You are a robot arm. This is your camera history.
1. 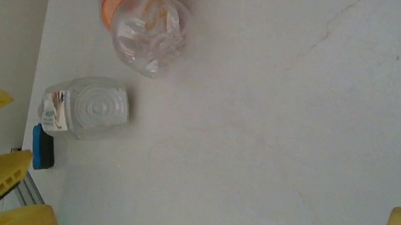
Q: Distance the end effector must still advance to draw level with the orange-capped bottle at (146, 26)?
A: 7.3 inches
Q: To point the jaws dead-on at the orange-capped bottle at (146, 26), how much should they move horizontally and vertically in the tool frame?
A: left 2.2 inches, up 0.4 inches
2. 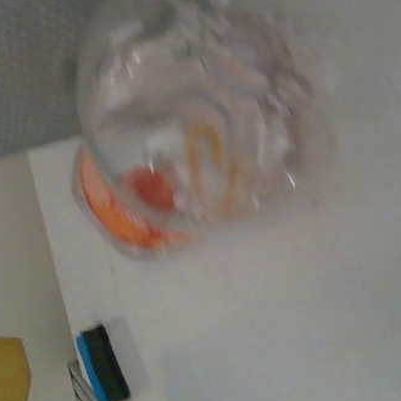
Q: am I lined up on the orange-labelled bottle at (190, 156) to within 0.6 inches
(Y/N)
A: N
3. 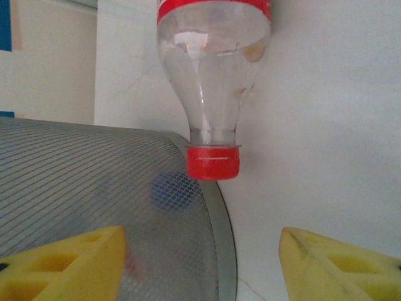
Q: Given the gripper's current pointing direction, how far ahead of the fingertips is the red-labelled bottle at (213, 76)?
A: 2.2 inches
